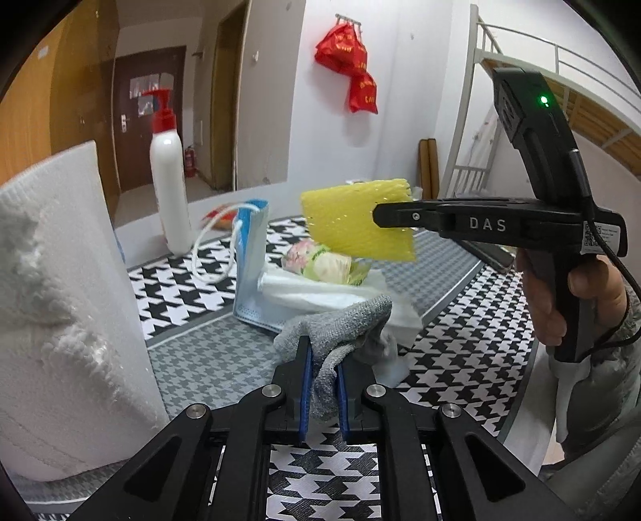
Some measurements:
Prompt: Which is farther away in this picture, point x=285, y=127 or point x=265, y=178?
(1) point x=285, y=127 (2) point x=265, y=178
Response: (2) point x=265, y=178

Prompt: Check whether point x=209, y=375 lies at a greater depth than point x=327, y=133.
(1) Yes (2) No
Response: (2) No

Prompt: depth of point x=301, y=383
(1) 325 mm (2) 84 mm (3) 42 mm (4) 165 mm
Response: (2) 84 mm

Prompt: Is point x=304, y=402 in front of point x=142, y=188, as seen from the camera?
(1) No (2) Yes
Response: (2) Yes

